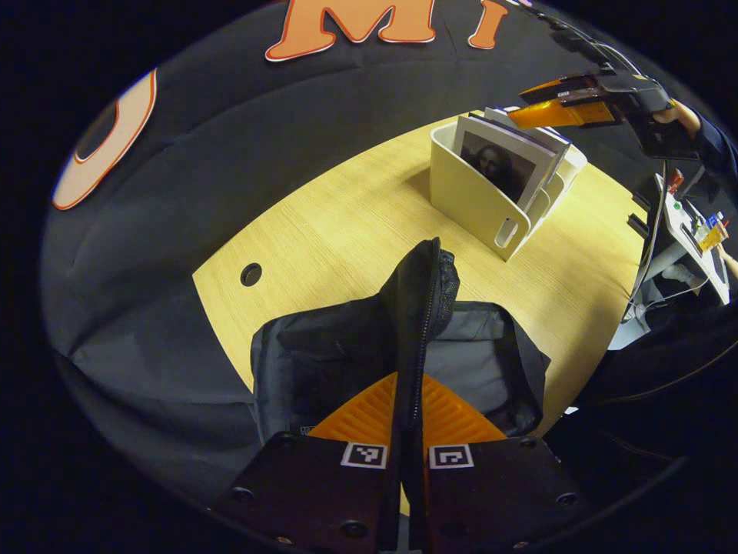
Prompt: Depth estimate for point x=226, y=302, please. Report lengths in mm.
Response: Maybe 465 mm.

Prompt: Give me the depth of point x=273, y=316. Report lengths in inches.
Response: Depth: 16.9 in.

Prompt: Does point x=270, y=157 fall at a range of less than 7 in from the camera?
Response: No

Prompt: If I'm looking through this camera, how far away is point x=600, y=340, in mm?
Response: It's roughly 305 mm from the lens.

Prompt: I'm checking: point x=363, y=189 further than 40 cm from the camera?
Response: Yes

